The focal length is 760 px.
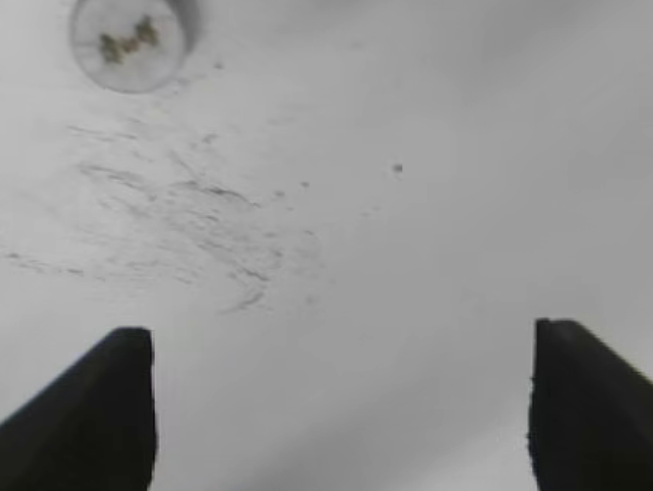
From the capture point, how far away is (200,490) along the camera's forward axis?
0.992 ft

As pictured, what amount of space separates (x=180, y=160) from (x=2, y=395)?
107 millimetres

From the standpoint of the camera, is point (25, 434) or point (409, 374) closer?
point (25, 434)

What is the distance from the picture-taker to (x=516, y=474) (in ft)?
1.066

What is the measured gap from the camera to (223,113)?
0.720ft

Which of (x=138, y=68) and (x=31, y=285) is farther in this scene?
(x=31, y=285)

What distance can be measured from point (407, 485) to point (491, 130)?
161 millimetres

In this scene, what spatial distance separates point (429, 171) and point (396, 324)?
61 mm

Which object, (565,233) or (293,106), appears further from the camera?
(565,233)

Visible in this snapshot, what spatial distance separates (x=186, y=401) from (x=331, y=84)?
5.06 inches

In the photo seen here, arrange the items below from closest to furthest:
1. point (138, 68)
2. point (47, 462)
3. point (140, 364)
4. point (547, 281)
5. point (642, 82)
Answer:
1. point (47, 462)
2. point (140, 364)
3. point (138, 68)
4. point (642, 82)
5. point (547, 281)

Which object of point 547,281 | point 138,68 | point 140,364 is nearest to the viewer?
point 140,364

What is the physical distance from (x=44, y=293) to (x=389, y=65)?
12.8 cm

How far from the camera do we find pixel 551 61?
0.224 meters

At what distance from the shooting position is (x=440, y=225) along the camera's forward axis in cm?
25.0

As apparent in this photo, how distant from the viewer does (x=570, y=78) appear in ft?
0.746

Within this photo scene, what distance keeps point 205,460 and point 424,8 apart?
18.5 centimetres

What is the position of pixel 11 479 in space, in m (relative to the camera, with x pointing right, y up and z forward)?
(-0.032, -0.023, 0.079)

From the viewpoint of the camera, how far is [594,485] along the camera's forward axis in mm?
96

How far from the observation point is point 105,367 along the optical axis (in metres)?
0.102

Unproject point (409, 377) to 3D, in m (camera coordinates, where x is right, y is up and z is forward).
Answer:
(0.031, -0.049, 0.285)

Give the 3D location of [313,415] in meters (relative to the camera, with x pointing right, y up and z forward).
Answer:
(-0.005, -0.064, 0.289)

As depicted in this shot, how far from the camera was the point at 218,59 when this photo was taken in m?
0.211
